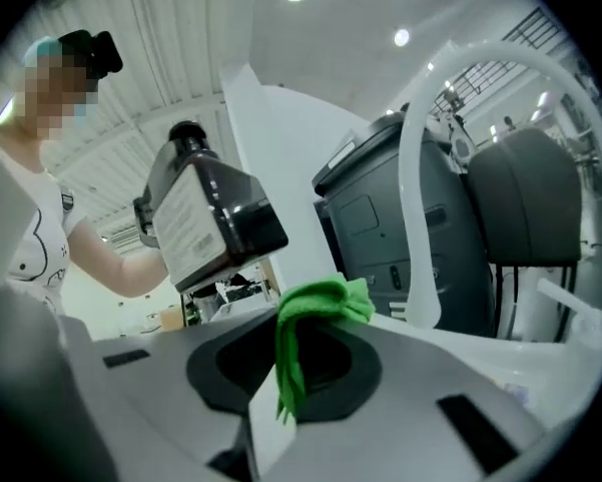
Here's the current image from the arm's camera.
Of the spot at pixel 295,336 and the dispenser at pixel 210,220, which sits deeper in the scene?
Answer: The spot at pixel 295,336
Estimate depth: the cloth at pixel 305,303.
Answer: 89mm
Determine whether the spot at pixel 214,114 is positioned at a distance of less than 900mm from the camera. (Y/N)
Answer: N
For this image, is the camera closer to the spot at pixel 195,125 or not, when compared with the spot at pixel 277,156? (Y/N)
Answer: Y
How far off is the spot at pixel 403,313 from whoever took this picture?
Answer: 465mm
Of the two, the spot at pixel 231,229 and the spot at pixel 394,263, which is closest to the camera?
Answer: The spot at pixel 231,229
how far the spot at pixel 195,125 from the cloth at pixel 305,303
Answer: 166mm
